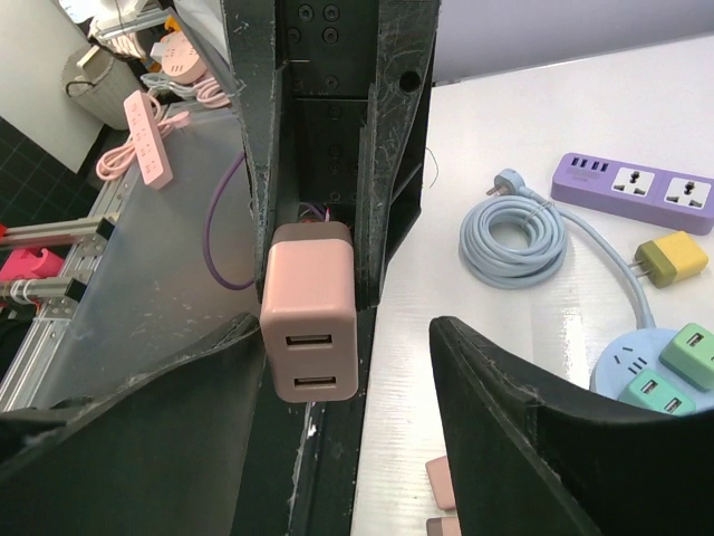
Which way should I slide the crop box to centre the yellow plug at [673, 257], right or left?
Right

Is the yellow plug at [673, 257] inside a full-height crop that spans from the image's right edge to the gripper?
Yes

